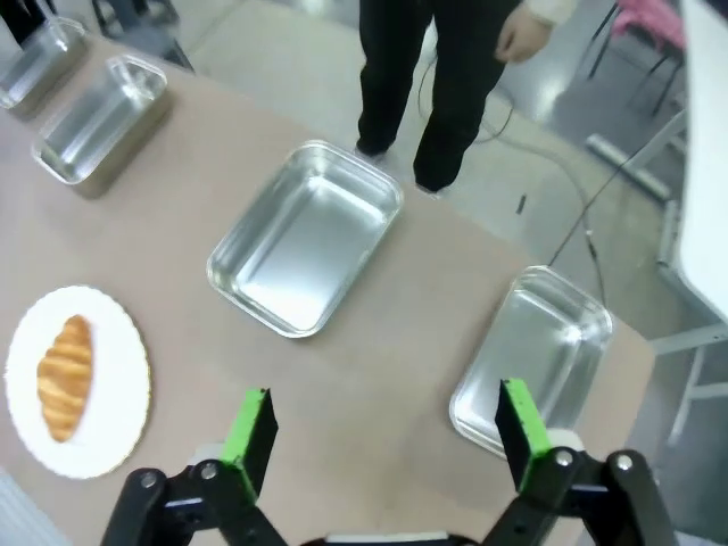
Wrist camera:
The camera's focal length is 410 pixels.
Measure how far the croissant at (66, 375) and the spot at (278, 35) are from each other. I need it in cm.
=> The distance is about 184.5 cm.
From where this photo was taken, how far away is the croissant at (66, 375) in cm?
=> Around 34.9 cm.
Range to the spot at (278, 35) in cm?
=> Looks like 168.7 cm.
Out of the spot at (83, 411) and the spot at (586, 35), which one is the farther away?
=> The spot at (586, 35) is deeper.
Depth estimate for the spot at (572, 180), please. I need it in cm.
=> 147.2 cm from the camera.
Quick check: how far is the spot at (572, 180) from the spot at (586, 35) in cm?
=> About 107.0 cm apart.
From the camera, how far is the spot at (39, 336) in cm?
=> I'd say 38.5 cm.
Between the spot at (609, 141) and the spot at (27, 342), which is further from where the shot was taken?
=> The spot at (609, 141) is more distant.
